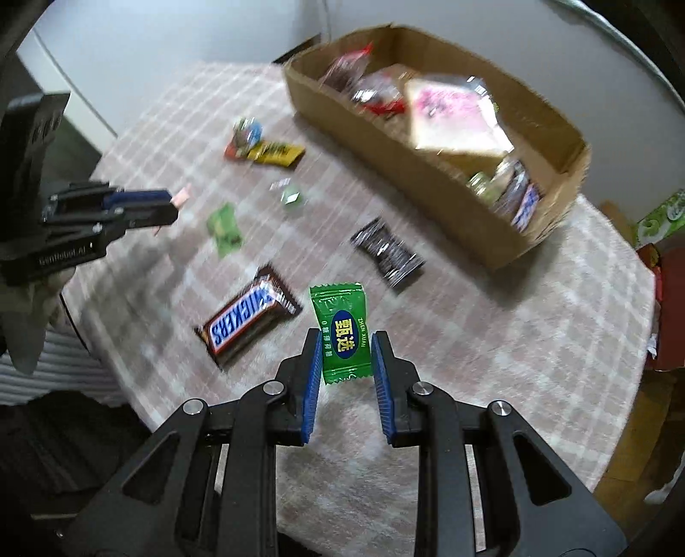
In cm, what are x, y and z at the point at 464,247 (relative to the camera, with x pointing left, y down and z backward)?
(-9.1, -1.7, -18.5)

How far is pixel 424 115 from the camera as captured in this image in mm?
174

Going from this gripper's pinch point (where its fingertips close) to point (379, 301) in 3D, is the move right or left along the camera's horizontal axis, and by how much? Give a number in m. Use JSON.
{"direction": "right", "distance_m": 0.023}

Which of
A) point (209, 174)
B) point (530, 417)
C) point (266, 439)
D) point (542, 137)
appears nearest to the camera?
point (266, 439)

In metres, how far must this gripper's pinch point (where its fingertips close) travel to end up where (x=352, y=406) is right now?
0.064

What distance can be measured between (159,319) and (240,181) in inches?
5.86

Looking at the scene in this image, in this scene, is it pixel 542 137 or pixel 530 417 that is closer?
pixel 530 417

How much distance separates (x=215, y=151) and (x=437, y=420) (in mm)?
299

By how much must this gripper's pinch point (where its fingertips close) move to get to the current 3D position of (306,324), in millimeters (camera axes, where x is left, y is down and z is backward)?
(27, 1, -53)

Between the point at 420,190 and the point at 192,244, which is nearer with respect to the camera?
the point at 420,190

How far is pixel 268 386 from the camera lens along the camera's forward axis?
0.253 ft

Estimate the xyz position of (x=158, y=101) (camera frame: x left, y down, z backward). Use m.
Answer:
(0.327, -0.298, -0.306)

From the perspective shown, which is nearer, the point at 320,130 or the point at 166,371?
the point at 166,371

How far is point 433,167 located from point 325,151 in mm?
111

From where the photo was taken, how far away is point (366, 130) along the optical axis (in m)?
0.180

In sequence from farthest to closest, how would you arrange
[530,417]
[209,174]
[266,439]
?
[209,174], [530,417], [266,439]

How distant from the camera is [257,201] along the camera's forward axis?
8.49 inches

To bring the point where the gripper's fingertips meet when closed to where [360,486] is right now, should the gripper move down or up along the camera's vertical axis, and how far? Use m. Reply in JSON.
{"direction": "down", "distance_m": 0.117}

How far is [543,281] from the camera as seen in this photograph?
6.79 inches

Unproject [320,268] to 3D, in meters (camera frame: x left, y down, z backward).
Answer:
(0.017, -0.002, -0.193)

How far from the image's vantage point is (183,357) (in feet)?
0.590

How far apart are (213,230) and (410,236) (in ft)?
0.547

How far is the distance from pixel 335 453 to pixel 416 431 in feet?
0.400

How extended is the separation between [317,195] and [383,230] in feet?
0.205

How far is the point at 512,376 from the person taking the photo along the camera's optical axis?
15.6cm

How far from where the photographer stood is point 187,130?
26.3 cm

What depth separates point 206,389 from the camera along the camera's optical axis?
171 mm
